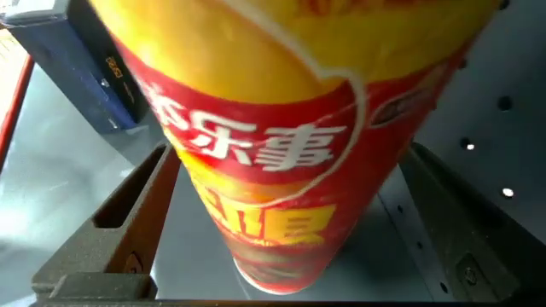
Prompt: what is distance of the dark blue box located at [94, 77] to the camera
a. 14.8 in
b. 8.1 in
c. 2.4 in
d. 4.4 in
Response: b. 8.1 in

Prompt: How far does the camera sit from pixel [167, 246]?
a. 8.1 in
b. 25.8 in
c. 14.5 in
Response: a. 8.1 in

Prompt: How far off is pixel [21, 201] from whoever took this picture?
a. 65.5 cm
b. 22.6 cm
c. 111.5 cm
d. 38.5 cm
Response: b. 22.6 cm

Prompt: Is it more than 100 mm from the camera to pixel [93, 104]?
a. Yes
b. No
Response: a. Yes

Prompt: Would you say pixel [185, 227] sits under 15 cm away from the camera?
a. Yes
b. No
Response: b. No

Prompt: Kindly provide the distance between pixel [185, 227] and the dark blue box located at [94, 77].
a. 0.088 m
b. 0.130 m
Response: b. 0.130 m

